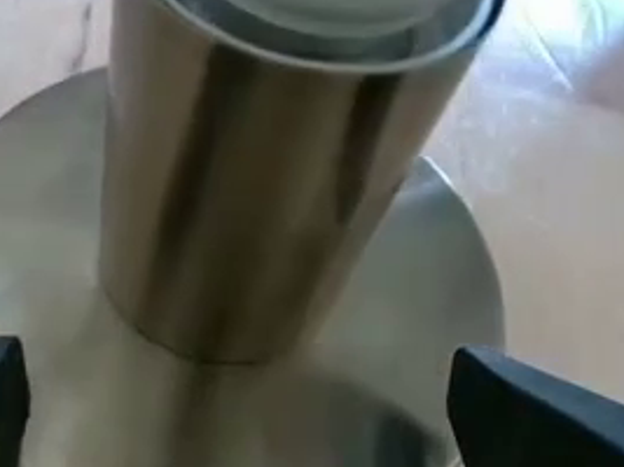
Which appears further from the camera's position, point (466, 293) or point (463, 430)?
point (466, 293)

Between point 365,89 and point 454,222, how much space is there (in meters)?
0.074

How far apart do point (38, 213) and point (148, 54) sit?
53 millimetres

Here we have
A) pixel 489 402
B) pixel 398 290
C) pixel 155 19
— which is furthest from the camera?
pixel 398 290

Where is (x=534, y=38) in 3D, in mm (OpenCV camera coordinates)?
(58, -53, 224)

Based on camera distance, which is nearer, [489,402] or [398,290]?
[489,402]

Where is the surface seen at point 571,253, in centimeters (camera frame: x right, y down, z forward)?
(5.3, 0.4, 17.6)

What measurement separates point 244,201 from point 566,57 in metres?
0.157

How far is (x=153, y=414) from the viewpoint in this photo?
4.34 inches

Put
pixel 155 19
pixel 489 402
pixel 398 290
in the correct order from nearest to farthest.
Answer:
pixel 155 19 → pixel 489 402 → pixel 398 290

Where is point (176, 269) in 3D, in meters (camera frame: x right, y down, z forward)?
(-0.019, 0.005, 0.103)

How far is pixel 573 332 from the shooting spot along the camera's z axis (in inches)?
6.30

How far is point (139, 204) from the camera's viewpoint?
0.098m

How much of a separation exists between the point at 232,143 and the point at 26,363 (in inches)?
1.99

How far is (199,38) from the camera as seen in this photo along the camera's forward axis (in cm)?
7.6

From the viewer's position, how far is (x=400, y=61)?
0.083m

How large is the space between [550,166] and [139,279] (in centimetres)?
11.7

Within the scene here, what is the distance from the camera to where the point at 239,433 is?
0.371 ft

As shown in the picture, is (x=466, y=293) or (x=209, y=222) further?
(x=466, y=293)

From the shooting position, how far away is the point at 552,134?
20.0 cm

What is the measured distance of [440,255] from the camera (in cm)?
14.5

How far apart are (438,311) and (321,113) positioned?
0.213 feet

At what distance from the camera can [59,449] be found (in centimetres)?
10.3
